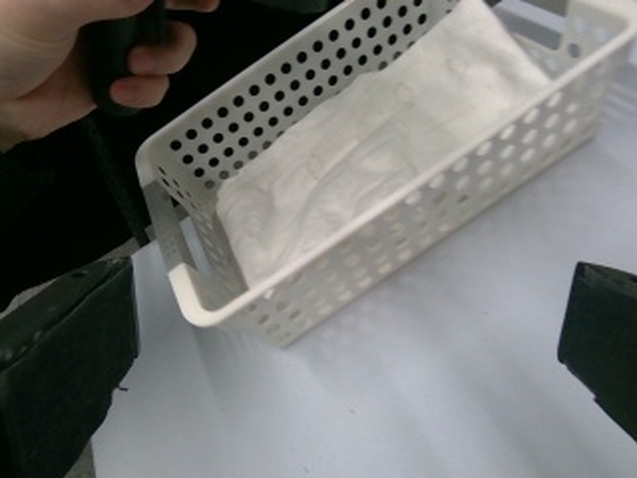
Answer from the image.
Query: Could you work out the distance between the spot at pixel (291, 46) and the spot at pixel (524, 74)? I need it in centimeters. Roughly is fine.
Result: 16 cm
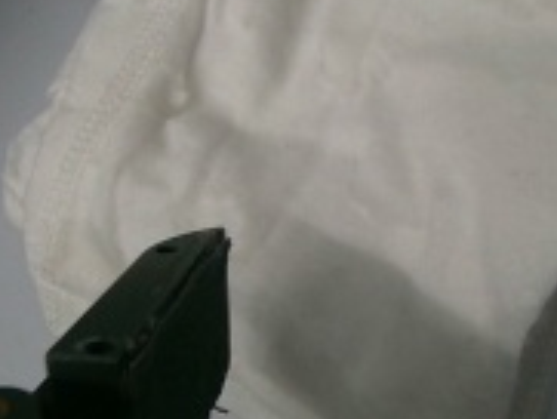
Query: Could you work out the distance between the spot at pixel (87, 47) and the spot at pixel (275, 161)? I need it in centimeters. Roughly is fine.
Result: 5 cm
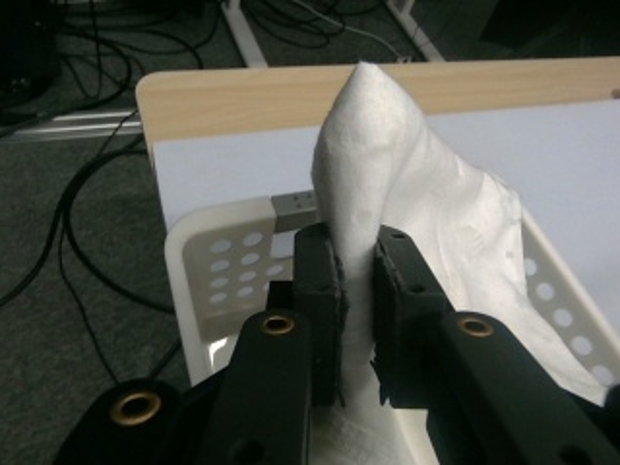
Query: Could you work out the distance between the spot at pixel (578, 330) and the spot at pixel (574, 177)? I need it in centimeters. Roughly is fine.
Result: 22 cm
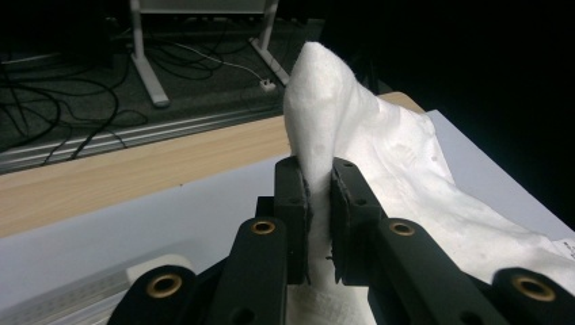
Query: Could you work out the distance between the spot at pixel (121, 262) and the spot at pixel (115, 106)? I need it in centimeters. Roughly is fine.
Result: 122 cm
